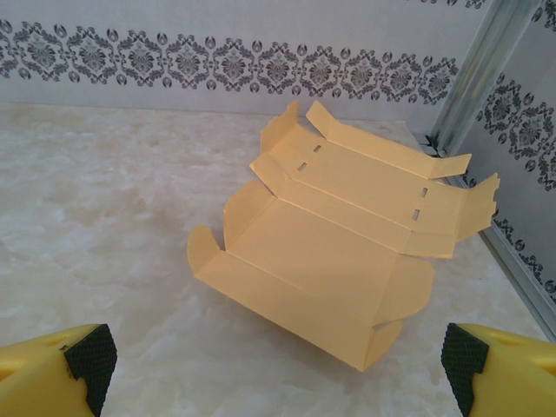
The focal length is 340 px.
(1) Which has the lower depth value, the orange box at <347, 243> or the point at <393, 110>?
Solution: Going with the orange box at <347, 243>.
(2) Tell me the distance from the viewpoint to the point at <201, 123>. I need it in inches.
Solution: About 18.7 in.
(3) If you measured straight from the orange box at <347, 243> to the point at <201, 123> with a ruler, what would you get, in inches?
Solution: They're about 10.6 in apart.
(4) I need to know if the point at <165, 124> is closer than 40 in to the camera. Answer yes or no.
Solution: yes
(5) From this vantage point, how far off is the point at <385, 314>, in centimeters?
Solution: Roughly 28.3 cm from the viewpoint.
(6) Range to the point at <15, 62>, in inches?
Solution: Close to 16.8 in.
